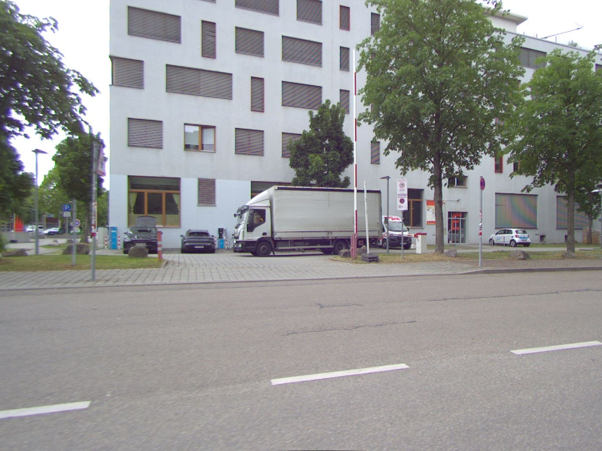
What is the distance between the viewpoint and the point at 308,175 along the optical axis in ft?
85.0

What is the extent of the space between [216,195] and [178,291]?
21.0 m

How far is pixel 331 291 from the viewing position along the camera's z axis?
25.2 feet

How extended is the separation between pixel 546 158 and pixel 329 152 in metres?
13.0

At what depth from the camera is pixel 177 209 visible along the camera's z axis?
27.4m

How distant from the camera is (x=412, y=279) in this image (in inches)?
373

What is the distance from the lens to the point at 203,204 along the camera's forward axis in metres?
27.7

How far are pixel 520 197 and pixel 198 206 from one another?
103 feet

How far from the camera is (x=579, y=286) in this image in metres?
8.56

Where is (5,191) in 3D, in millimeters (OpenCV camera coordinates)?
(-15743, -1752, 20913)

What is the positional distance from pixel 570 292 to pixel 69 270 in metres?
12.1

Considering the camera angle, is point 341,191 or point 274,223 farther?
point 341,191

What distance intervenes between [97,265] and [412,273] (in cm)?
895

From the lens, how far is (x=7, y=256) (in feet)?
38.8

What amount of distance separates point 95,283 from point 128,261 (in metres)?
3.10

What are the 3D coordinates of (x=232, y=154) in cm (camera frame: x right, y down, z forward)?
(-509, -513, 2828)

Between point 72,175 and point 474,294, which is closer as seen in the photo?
point 474,294

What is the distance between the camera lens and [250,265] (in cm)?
1141

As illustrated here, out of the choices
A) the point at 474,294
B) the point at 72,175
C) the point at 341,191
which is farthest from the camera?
the point at 72,175

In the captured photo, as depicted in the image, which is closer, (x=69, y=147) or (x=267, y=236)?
(x=267, y=236)

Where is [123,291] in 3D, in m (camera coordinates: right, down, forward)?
(-3.52, 1.27, 7.63)

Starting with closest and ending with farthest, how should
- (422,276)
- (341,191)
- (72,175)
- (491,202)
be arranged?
1. (422,276)
2. (341,191)
3. (72,175)
4. (491,202)

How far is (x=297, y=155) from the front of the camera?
2631cm
